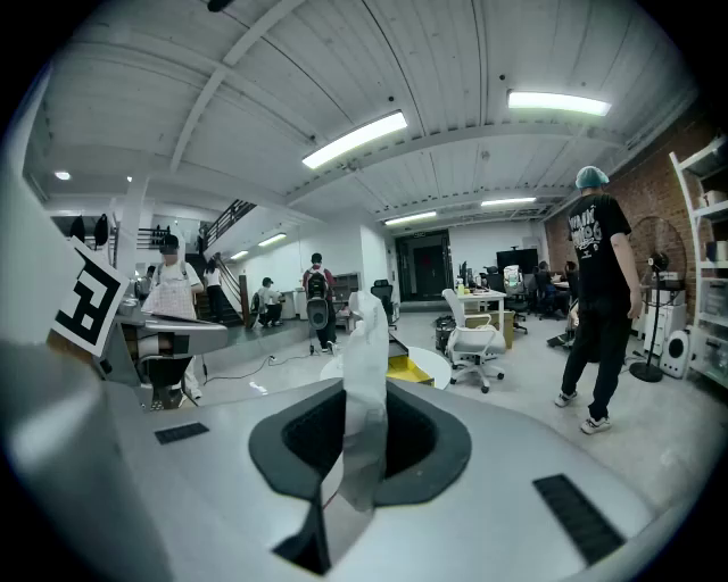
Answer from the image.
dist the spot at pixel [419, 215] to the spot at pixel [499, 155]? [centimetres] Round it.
~202 cm
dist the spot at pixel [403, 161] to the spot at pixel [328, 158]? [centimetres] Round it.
~133 cm
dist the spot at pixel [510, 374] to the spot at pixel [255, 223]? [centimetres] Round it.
~561 cm
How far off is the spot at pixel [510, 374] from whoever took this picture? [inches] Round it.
It's 52 in away.
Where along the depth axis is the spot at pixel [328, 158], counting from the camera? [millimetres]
The camera is 1635 mm from the spot at pixel [328, 158].
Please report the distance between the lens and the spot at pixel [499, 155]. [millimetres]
The spot at pixel [499, 155] sits about 1868 mm away.
